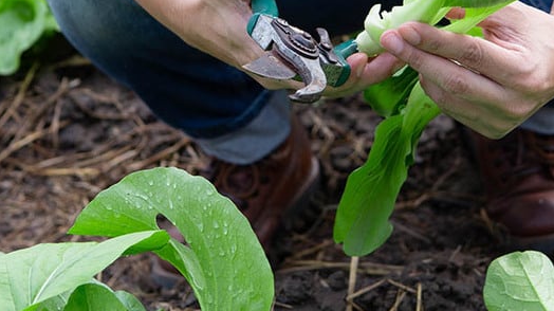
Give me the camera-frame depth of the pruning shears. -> Maybe 1.05 metres.
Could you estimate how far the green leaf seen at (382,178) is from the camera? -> Somewhere near 1.20 metres.
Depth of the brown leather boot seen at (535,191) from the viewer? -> Somewhere near 1.51 metres.
